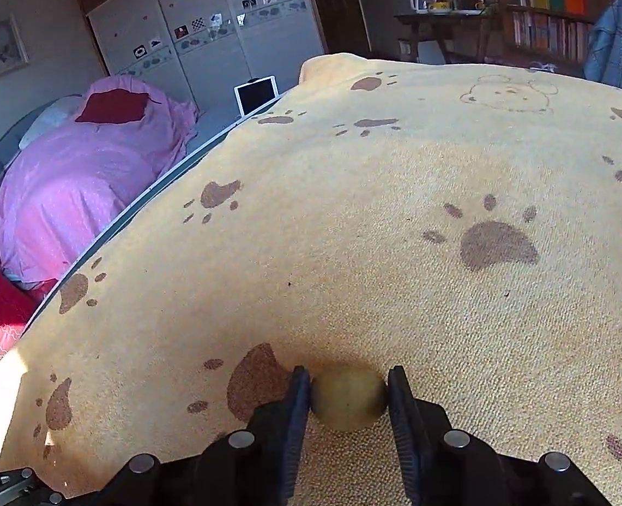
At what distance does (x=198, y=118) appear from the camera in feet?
7.487

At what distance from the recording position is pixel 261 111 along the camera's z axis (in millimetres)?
514

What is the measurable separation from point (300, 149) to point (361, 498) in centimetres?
27.4

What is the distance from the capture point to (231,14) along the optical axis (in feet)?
9.481

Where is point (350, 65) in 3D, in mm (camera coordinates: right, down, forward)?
(52, -288, 452)

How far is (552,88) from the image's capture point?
0.281 m

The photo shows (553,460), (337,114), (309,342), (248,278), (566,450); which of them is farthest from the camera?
(337,114)

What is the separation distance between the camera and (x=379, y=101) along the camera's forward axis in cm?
35.3

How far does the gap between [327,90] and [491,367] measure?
424 mm

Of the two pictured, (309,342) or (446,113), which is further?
(446,113)

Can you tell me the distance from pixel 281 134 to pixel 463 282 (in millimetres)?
265

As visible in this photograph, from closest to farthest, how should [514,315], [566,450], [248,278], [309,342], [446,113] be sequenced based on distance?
1. [566,450]
2. [514,315]
3. [309,342]
4. [248,278]
5. [446,113]

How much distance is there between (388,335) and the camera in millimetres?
147

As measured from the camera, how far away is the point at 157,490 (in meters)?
0.058

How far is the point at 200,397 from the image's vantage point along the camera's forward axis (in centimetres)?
15.3

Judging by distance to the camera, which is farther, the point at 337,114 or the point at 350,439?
the point at 337,114

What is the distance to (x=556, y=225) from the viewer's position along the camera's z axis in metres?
0.158

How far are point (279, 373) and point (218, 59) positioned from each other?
12.800ft

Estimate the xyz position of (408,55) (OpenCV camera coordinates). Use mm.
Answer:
(888, -1982, 2814)

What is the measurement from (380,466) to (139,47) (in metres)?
4.172

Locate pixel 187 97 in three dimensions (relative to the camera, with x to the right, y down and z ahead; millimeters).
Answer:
(-1426, -1792, 3365)

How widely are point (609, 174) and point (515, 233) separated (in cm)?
11.1
